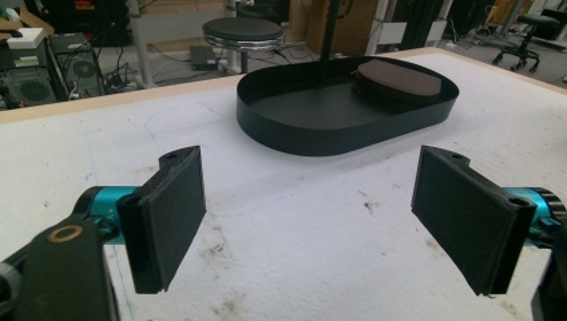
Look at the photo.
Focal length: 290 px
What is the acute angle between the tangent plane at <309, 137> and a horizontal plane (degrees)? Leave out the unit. 88
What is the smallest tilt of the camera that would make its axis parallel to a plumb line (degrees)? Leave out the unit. 53
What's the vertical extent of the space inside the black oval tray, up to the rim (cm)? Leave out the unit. 3
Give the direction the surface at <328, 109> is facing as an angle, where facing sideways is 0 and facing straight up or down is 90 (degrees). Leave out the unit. 89
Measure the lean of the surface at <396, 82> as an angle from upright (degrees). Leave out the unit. 87
